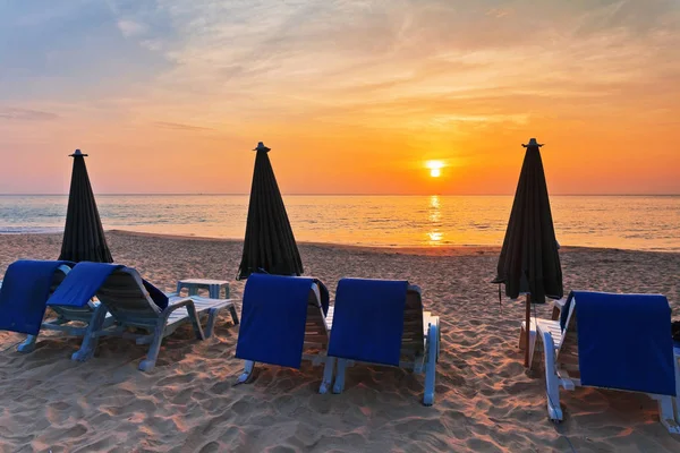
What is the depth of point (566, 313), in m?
3.402
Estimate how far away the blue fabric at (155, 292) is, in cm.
436.7
